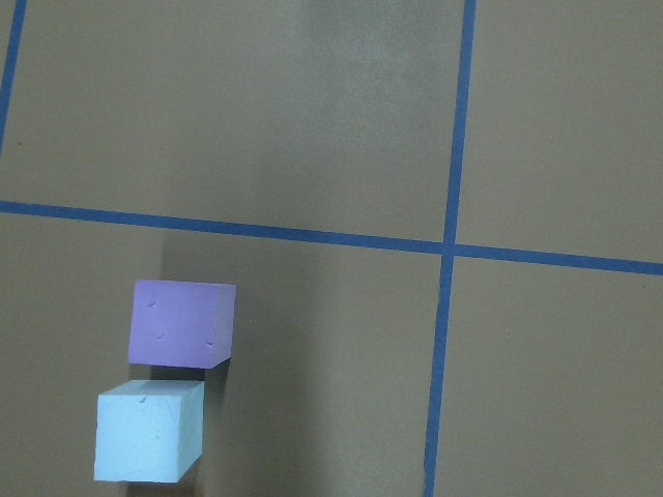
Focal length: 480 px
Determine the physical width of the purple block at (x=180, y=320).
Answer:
7.6 centimeters
